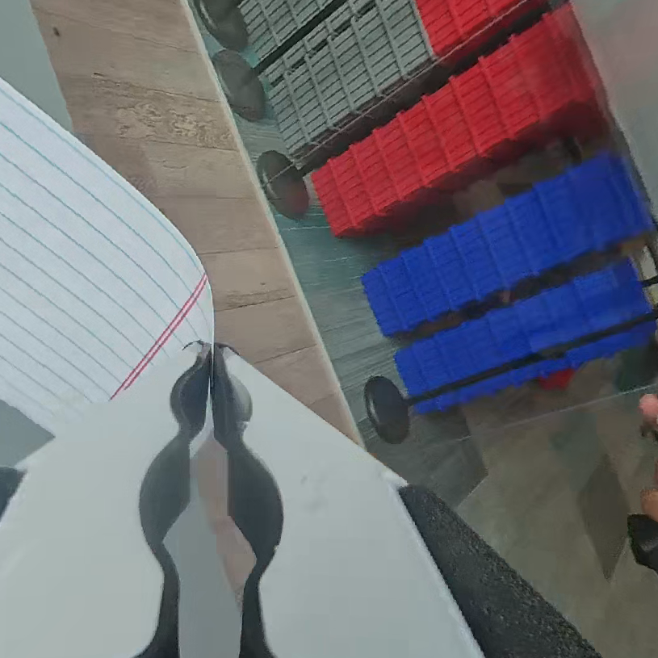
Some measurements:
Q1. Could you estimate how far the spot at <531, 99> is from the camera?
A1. 214 cm

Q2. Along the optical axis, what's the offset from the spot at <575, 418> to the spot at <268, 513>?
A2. -370 cm

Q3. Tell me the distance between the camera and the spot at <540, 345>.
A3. 224 cm

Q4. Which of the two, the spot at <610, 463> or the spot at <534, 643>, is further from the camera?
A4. The spot at <610, 463>

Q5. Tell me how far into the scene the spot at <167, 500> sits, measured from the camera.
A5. 10 cm

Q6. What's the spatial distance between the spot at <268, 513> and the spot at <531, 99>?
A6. 222 cm

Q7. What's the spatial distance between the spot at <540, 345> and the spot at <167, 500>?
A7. 224 cm

